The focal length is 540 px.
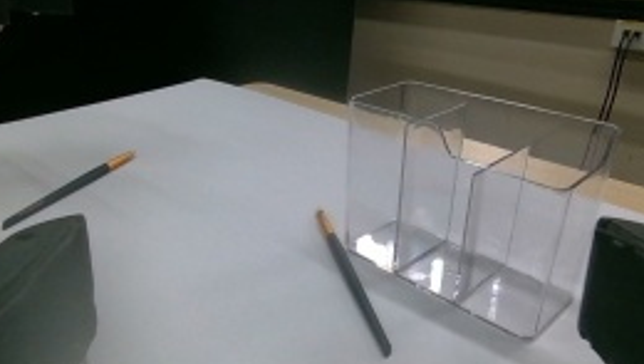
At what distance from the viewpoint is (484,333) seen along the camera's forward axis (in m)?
0.285

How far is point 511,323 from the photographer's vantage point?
0.923ft

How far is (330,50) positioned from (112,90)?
64.9cm

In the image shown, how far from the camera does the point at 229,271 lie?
330 mm

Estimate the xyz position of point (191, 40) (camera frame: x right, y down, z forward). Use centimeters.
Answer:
(-28.3, -30.6, 115.9)

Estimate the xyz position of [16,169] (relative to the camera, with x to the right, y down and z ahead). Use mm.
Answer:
(-270, -11, 456)

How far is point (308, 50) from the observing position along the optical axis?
1.430m

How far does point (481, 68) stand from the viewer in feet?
5.347

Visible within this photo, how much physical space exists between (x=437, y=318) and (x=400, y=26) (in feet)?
5.209

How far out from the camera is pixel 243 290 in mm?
311

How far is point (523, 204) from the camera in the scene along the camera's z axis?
0.830 ft

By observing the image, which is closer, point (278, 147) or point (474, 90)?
point (278, 147)

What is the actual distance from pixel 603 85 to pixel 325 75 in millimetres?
712

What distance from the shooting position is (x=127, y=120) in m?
0.581

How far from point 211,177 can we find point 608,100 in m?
1.278

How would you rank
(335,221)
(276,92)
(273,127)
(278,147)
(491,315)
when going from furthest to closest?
(276,92) → (273,127) → (278,147) → (335,221) → (491,315)

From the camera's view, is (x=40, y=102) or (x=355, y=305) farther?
(x=40, y=102)

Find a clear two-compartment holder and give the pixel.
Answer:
(474, 214)
